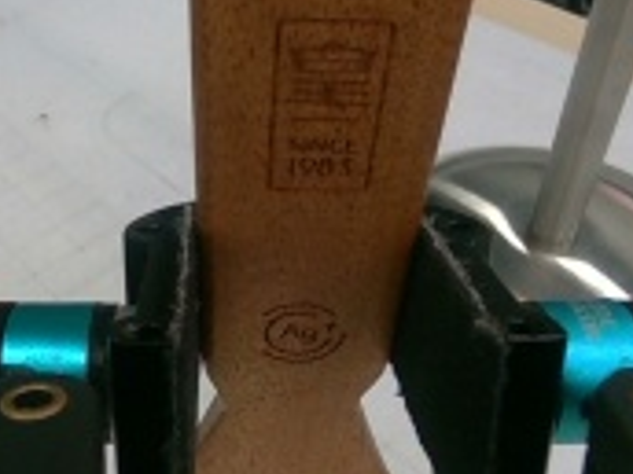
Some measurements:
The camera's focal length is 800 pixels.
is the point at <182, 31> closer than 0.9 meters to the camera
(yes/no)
yes
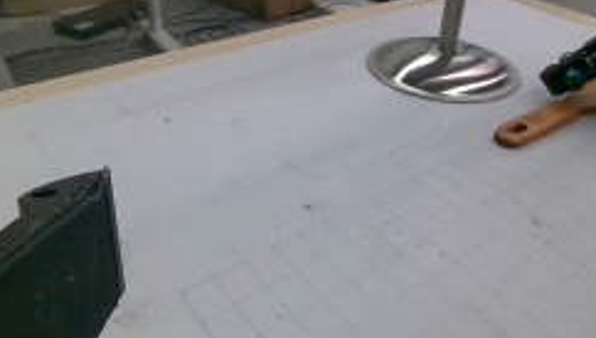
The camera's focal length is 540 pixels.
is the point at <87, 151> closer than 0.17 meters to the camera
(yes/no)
no
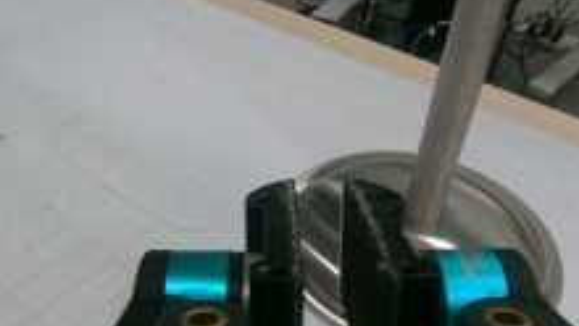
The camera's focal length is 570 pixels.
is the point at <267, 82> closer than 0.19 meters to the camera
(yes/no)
no
